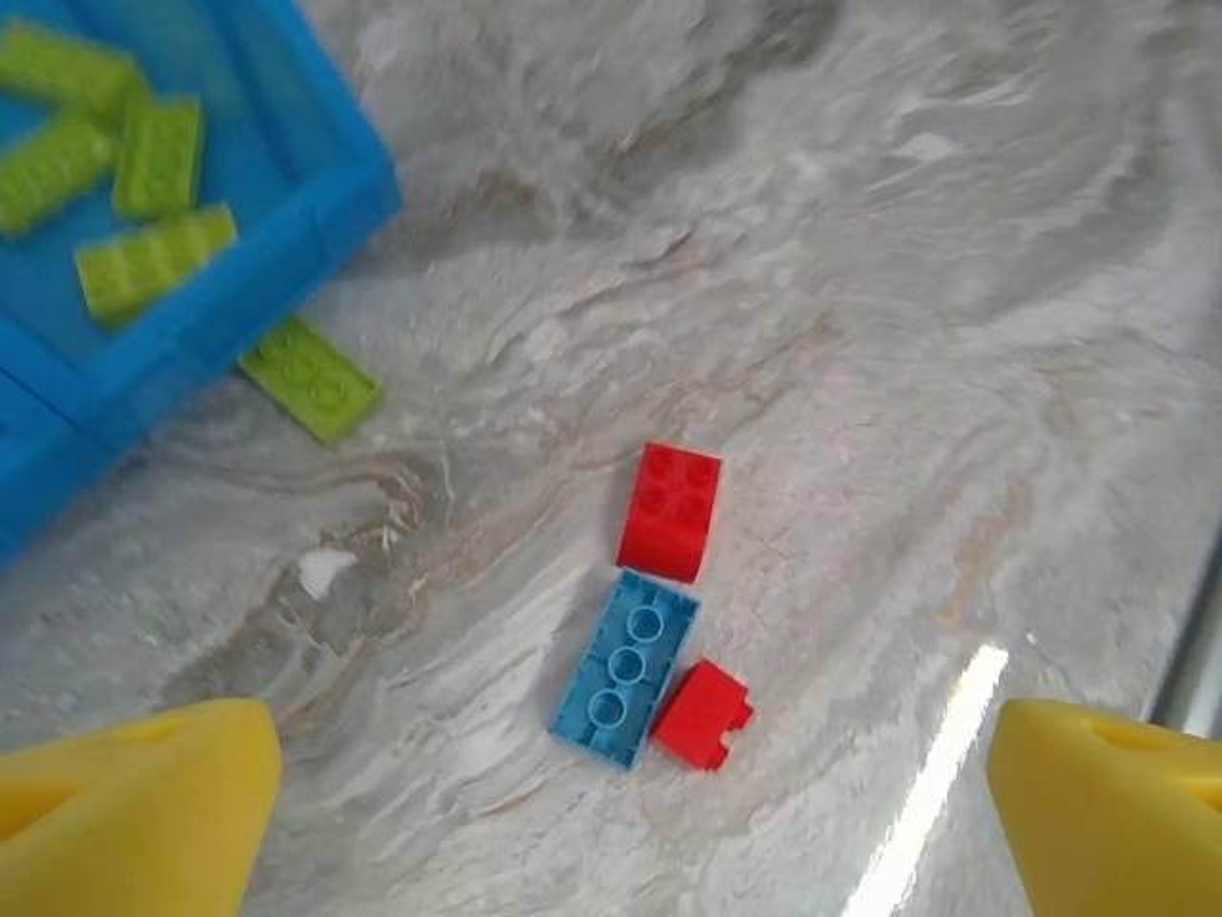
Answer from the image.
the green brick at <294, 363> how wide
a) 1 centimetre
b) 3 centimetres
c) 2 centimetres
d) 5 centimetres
b
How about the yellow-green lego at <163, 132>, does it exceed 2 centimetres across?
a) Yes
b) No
a
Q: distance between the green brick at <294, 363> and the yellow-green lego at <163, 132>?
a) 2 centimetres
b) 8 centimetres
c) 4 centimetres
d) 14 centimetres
d
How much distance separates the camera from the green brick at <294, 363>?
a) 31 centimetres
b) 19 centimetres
a
